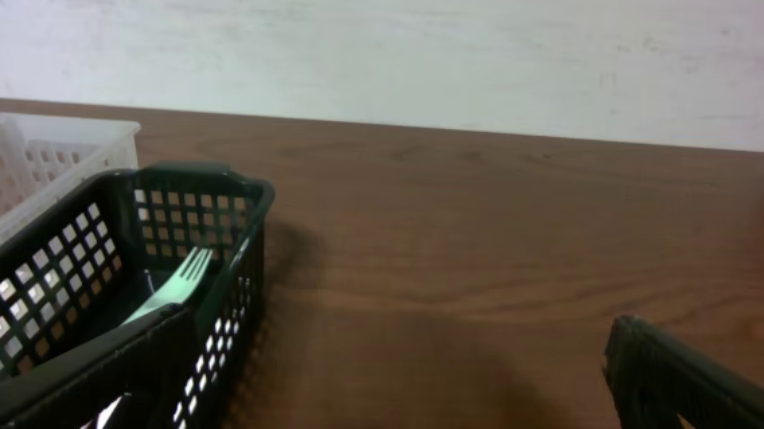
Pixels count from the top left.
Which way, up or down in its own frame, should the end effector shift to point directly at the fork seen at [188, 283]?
down

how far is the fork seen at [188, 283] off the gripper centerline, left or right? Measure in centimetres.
15.0 cm to the left

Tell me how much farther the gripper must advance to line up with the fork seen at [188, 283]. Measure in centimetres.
17.9 cm

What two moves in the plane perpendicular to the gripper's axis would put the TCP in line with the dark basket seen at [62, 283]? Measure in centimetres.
20.7 cm to the left, 9.4 cm down

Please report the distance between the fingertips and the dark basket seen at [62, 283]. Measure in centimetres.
26.8 cm

